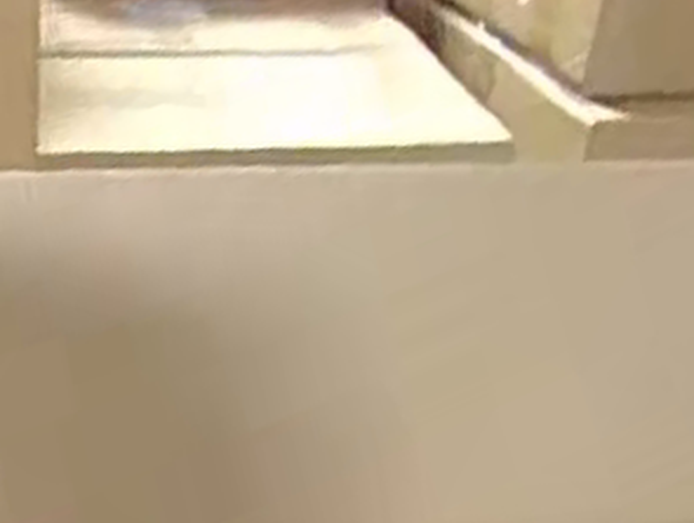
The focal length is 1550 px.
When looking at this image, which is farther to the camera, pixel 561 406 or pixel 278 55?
pixel 278 55

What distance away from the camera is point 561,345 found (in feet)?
3.419

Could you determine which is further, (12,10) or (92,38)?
(92,38)

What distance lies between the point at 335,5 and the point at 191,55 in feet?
0.616

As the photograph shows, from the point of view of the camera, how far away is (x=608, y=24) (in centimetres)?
150.0

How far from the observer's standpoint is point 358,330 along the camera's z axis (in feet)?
3.643

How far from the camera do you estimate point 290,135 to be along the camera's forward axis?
5.395 feet

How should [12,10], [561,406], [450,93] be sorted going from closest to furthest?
[12,10], [561,406], [450,93]

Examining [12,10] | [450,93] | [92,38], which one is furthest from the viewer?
[92,38]

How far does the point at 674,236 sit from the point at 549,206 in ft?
0.320

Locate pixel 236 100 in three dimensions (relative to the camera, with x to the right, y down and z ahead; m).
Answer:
(-0.119, -0.174, 1.684)

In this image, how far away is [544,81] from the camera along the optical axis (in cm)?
153.9

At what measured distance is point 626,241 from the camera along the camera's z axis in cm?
98.9

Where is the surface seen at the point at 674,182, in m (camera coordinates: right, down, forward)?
(0.200, -0.048, 0.956)

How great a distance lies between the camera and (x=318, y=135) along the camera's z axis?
1.622m

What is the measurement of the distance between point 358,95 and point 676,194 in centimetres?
69.4

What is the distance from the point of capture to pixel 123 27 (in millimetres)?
1750

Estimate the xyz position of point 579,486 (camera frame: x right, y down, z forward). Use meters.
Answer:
(0.158, 0.152, 1.046)

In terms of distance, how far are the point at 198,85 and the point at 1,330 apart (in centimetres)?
64.6

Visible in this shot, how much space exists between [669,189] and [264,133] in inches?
30.03

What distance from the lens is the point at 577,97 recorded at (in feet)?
5.029

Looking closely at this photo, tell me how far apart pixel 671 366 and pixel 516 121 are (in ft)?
1.992
